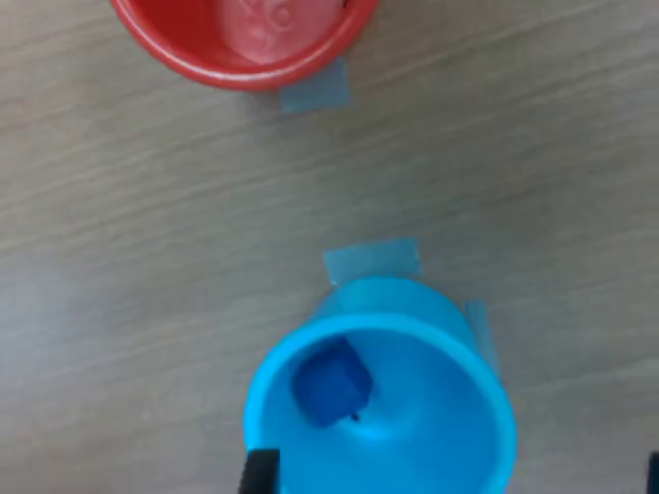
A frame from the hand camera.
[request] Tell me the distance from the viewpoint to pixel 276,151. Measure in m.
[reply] Looks like 0.285 metres.
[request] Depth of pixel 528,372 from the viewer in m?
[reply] Close to 0.294 metres.
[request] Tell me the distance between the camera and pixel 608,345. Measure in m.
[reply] Approximately 0.285 metres.
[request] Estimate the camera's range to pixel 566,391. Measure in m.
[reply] It's 0.293 metres away.
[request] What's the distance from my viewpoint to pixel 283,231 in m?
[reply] 0.294 metres.
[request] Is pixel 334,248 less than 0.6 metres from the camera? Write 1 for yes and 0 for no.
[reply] 1
